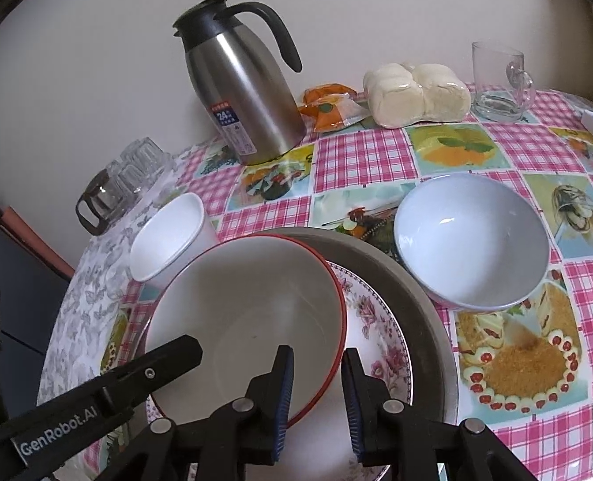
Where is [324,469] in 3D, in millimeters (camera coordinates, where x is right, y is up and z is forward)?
(14, -127, 111)

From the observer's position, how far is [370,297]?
15.4cm

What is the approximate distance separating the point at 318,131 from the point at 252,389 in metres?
0.36

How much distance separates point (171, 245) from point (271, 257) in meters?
0.23

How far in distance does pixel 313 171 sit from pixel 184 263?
0.639 feet

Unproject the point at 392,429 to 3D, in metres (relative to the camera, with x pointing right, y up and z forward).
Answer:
(0.028, -0.055, 0.062)

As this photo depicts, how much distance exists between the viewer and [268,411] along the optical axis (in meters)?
0.07

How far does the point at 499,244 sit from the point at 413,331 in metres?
0.12

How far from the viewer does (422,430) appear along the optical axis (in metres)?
0.06

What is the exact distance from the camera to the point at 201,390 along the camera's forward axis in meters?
0.14

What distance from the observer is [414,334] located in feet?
0.42

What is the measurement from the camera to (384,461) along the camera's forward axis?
0.06 meters

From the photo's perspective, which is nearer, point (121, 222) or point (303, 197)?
point (303, 197)

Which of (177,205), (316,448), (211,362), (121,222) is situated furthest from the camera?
(121,222)

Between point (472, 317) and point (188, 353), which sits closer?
point (188, 353)

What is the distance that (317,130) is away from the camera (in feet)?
1.23

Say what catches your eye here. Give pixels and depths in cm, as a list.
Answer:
- red-rimmed bowl (246,308): 17.7 cm
- pale round bowl (471,242): 18.5 cm

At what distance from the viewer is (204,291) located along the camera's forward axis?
16.5cm
